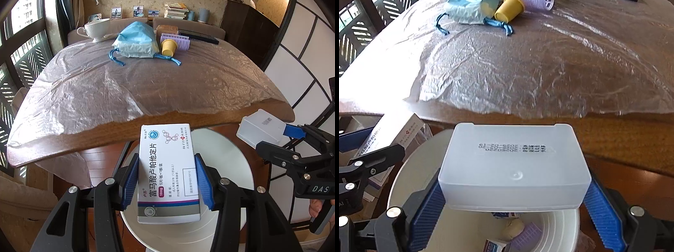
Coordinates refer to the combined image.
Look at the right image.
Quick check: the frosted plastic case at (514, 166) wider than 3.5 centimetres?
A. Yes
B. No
A.
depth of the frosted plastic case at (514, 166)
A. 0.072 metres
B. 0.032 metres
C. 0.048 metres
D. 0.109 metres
D.
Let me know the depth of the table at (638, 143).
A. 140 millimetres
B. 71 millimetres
A.
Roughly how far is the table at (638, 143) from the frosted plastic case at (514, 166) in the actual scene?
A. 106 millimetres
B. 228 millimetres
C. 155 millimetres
A.
